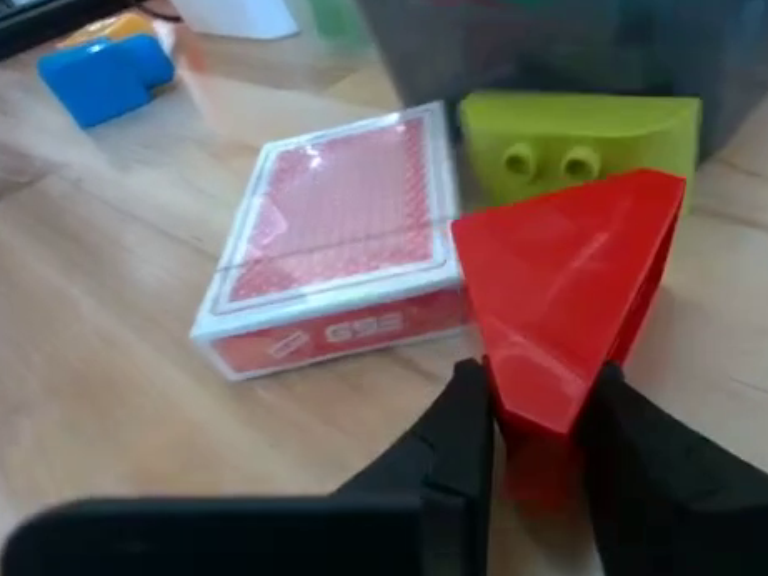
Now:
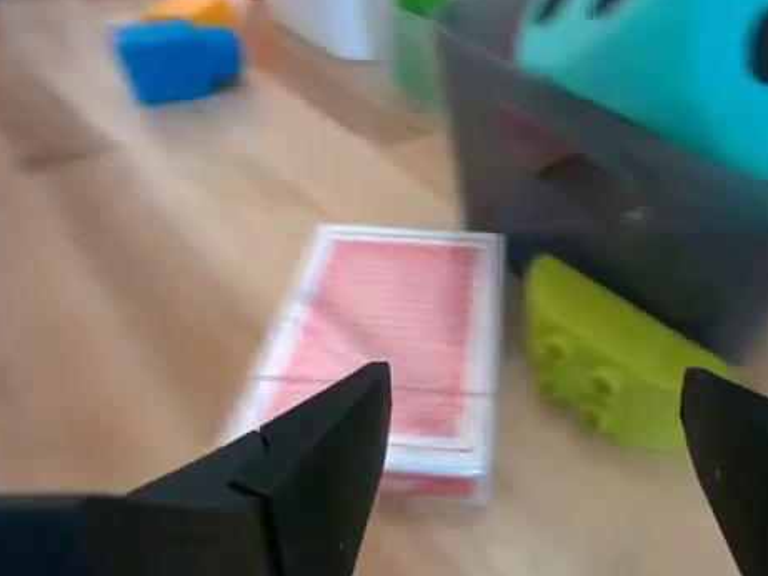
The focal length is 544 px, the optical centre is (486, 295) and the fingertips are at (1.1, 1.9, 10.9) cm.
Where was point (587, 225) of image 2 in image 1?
[519, 28]
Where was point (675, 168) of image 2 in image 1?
out of view
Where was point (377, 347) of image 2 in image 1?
[337, 215]
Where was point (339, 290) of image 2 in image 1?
[291, 185]
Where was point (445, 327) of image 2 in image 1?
[400, 182]
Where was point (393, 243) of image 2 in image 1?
[336, 139]
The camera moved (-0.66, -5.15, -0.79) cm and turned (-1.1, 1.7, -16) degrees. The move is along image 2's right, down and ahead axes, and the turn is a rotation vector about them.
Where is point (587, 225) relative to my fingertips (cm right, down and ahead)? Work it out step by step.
Same point in image 1: (519, 28)
Lens distortion: small
Corrected for the turn = (519, 28) rotated by (1.1, -1.7, 16) degrees = (577, 33)
Shift in y = 33 - 225 = -192 px
Pixels from centre = 33 - 295 = -262 px
Depth = (focal length × move down - pixels from centre × move ahead) / shift = (544 × (-5.15) - (-262) × (-0.79)) / (-192) = (-2801.6 - 206.98) / (-192) = -3008.58 / (-192) = 15.7 cm
Right of the camera = (x - centre x) × depth / focal length = (587 - 486) × 15.7 / 544 = 2.9 cm
Down from the camera = (y - centre y) × depth / focal length = (225 - 295) × 15.7 / 544 = -2.0 cm
Offset = (right, down, depth) - fingertips = (2.9, -2.0, 15.7) - (1.1, 1.9, 10.9) = (1.8, -3.9, 4.8) cm
If I closed now, would that point be between the fingertips? no
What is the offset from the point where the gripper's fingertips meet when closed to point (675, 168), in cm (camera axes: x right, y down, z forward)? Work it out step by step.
Same point in image 1: out of view, so can't triangulate
Depth ≈ 12.2 cm
Right of the camera = (x - centre x) × depth / focal length = (675 - 486) × 12.2 / 544 = 4.2 cm
Down from the camera = (y - centre y) × depth / focal length = (168 - 295) × 12.2 / 544 = -2.8 cm
Offset = (right, down, depth) - fingertips = (4.2, -2.8, 12.2) - (1.1, 1.9, 10.9) = (3.1, -4.7, 1.3) cm
If I closed now, would that point be between the fingertips? no
